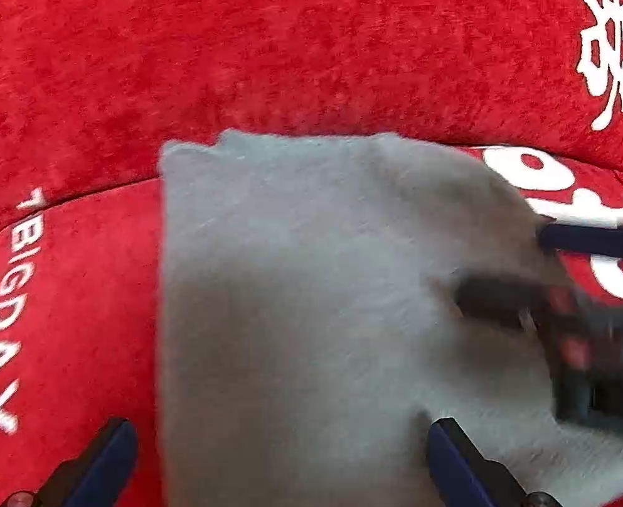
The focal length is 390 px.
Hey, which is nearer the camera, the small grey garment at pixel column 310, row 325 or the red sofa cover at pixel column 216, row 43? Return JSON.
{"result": "small grey garment"}
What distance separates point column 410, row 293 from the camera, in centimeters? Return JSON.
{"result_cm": 18.9}
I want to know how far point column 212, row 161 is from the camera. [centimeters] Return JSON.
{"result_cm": 25.9}
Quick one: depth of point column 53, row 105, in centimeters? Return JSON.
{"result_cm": 21.2}
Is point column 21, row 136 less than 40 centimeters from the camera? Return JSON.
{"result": true}
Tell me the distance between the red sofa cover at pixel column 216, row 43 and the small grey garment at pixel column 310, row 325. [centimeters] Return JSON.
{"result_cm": 18.6}
